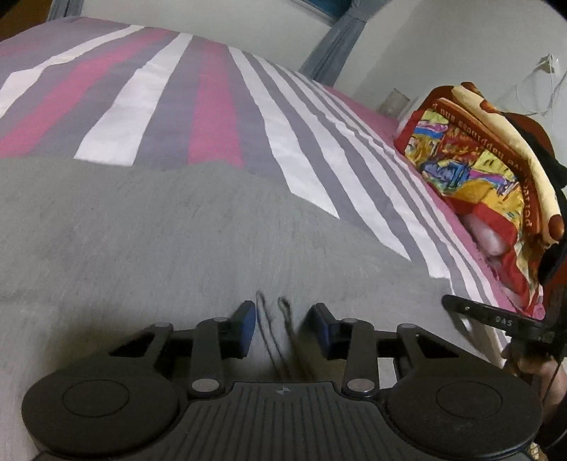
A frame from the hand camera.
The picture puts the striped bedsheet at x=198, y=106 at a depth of 30 cm.
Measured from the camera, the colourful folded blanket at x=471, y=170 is 62 cm away.
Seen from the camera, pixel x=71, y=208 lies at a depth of 12 cm.
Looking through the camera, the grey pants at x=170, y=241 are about 14 cm away.
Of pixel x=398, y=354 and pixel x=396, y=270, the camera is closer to pixel x=398, y=354.
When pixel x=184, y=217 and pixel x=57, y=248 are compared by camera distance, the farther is pixel x=184, y=217.
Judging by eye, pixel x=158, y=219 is 15 cm from the camera.
